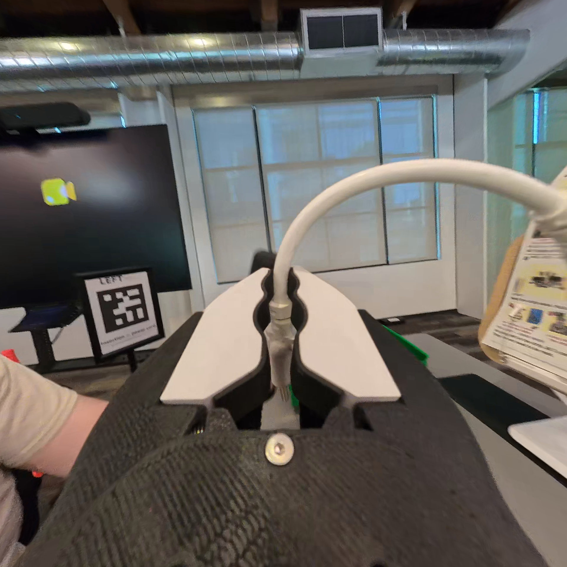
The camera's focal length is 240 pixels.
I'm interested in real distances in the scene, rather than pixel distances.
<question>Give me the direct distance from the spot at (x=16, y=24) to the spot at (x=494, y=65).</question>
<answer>456 cm.</answer>
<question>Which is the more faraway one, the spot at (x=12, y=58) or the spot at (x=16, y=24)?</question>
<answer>The spot at (x=16, y=24).</answer>
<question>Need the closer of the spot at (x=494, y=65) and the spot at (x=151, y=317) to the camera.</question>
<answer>The spot at (x=151, y=317).</answer>
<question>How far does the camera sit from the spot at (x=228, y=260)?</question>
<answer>305 cm.</answer>
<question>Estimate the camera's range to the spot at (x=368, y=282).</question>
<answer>314 cm.</answer>
